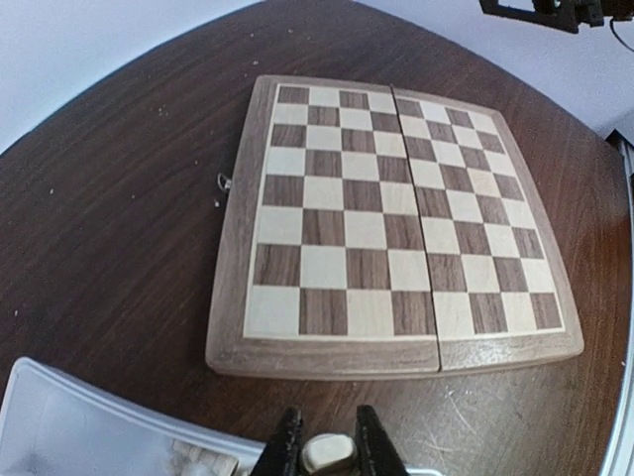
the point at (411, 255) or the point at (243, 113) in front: The point at (411, 255).
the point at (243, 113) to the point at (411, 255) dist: 22.2 centimetres.
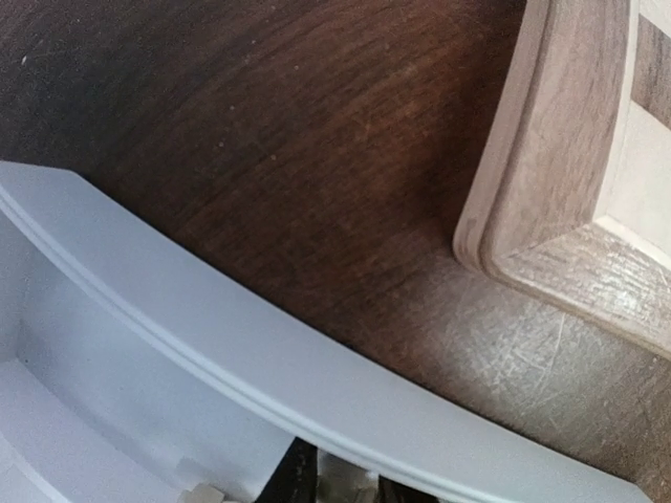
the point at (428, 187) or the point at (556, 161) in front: The point at (556, 161).
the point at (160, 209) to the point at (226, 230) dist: 2.3 centimetres.
